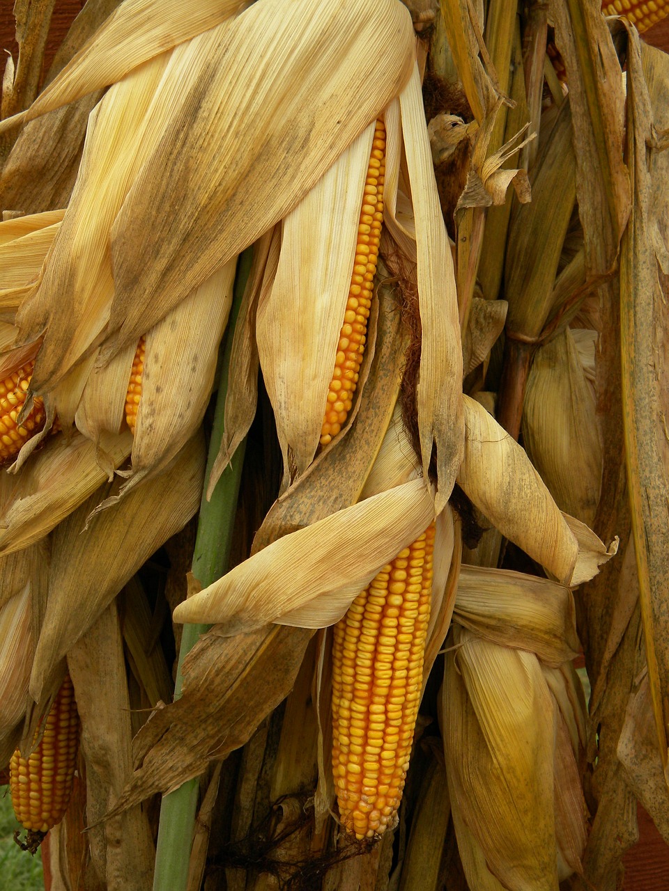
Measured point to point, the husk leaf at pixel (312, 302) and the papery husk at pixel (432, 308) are 0.05 metres apart.
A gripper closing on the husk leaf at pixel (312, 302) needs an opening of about 0.05 metres.
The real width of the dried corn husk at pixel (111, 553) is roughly 0.04 metres.
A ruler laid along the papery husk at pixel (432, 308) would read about 0.20 metres.
